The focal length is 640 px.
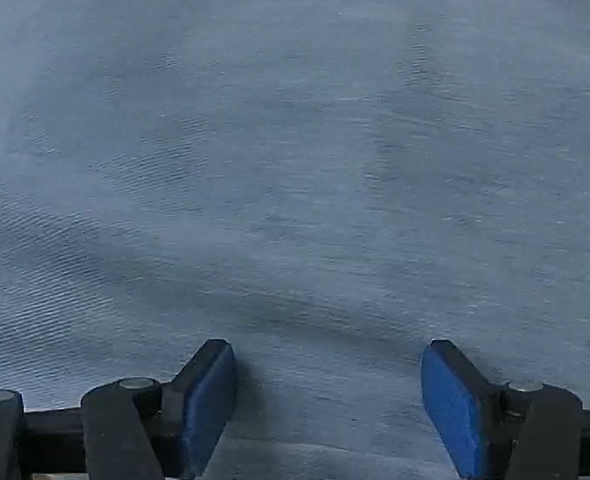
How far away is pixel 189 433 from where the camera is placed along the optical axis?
0.307ft

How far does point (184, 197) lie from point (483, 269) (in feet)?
0.26

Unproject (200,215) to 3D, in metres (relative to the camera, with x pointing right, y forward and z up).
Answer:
(-0.024, 0.162, 0.006)

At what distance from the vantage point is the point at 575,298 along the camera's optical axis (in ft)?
0.49

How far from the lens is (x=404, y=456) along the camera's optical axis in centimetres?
13.6

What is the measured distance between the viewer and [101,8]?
0.20 meters

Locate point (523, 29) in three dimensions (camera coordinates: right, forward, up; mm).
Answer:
(69, 181, 64)

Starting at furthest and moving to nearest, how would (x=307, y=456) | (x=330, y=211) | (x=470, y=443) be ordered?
1. (x=330, y=211)
2. (x=307, y=456)
3. (x=470, y=443)

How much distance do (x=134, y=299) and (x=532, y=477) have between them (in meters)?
0.10

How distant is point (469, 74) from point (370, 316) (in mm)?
78

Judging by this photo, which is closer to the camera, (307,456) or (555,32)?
(307,456)

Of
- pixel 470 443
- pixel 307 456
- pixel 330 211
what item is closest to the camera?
pixel 470 443

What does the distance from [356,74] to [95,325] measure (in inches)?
3.88

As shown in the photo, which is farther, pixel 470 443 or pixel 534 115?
pixel 534 115

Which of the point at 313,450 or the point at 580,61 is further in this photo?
the point at 580,61

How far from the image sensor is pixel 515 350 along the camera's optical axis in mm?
145

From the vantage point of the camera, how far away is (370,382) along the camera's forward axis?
0.466 feet

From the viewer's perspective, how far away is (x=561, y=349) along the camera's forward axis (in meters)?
0.14

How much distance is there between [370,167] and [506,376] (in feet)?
0.21

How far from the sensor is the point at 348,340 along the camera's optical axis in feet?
0.48

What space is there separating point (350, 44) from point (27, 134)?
0.10m

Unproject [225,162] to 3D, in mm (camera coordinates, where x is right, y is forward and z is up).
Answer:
(-19, 170, 20)

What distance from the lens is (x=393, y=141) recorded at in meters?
0.17
